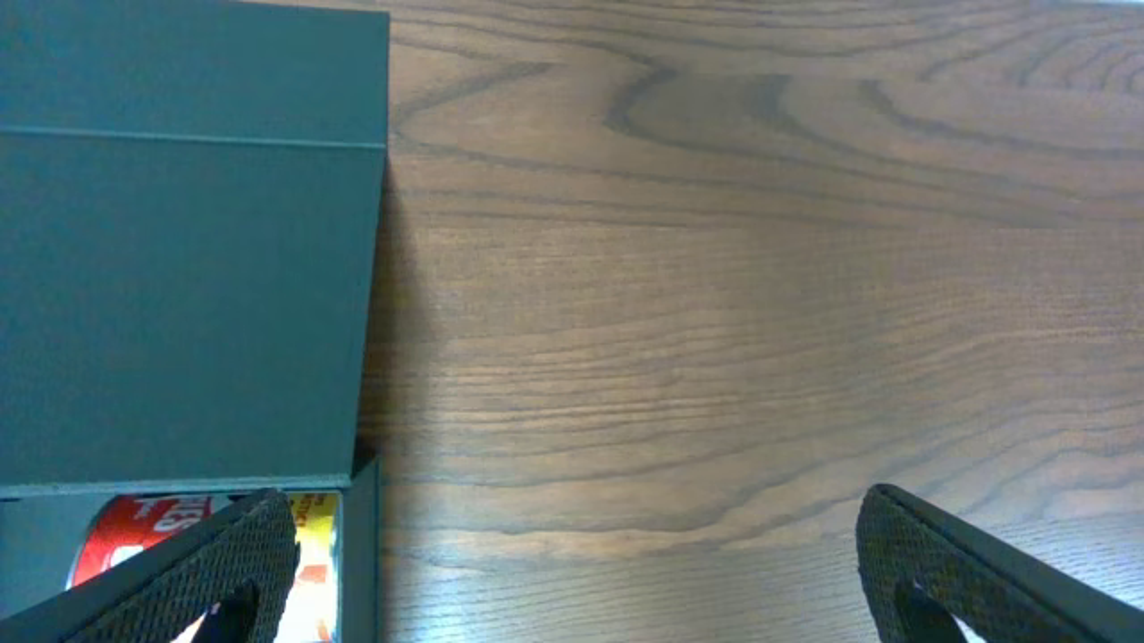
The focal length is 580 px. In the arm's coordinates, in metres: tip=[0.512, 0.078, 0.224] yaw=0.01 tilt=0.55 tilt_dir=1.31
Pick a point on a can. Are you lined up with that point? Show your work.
Can: pixel (136, 520)
Going straight down, the gripper lands at: (500, 422)
Error right in the image ≈ -0.153 m
Error up in the image ≈ -0.036 m
Image right, in the arm's axes = (cos(yaw), sin(yaw)) = (cos(0.01), sin(0.01)) = (1.000, 0.010)
Image up, in the arm's axes = (-sin(yaw), cos(yaw)) = (-0.010, 1.000)
Move = error right × image right + error up × image up = -0.153 × (1.000, 0.010) + (-0.036) × (-0.010, 1.000) = (-0.153, -0.038) m
Goal = tip + move = (0.512, 0.078) + (-0.153, -0.038) = (0.359, 0.040) m
Length of the move = √((-0.153)² + (-0.038)²) = 0.158 m
Lined up (within 0.02 m)? 0.158 ≥ 0.02, so no
